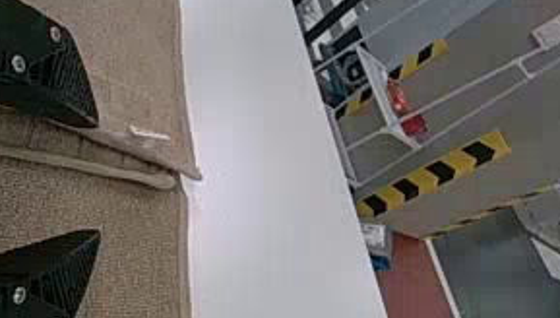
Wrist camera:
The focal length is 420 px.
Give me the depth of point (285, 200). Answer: ~0.41 m
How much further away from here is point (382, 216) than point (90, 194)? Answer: ~2.14 m
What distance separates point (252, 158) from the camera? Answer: ~0.40 m
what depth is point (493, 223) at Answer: ~4.75 m
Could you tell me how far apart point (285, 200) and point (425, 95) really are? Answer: ~2.06 m
